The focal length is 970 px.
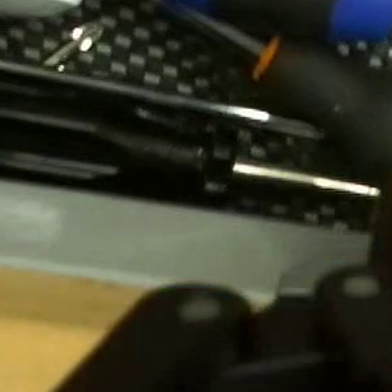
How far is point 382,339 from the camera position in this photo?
10.8 centimetres

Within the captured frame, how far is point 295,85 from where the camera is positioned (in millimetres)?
242

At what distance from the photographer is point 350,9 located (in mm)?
226

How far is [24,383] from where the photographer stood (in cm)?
16.6

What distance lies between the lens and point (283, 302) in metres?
0.121

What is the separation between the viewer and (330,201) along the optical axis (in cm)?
26.0

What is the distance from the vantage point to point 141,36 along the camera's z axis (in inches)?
10.10
